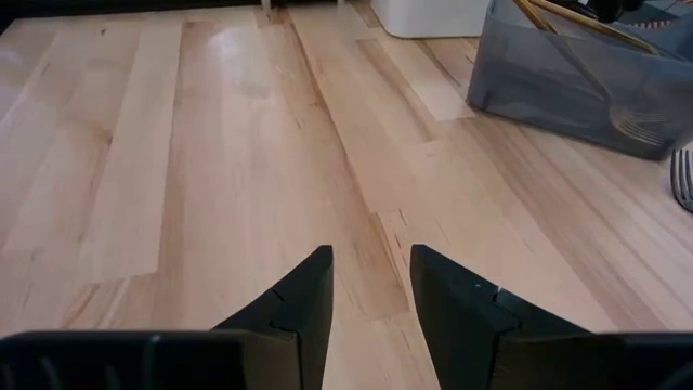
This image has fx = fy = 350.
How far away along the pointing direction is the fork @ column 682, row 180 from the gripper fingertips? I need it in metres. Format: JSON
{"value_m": 0.166}
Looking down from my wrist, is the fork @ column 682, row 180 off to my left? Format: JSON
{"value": false}
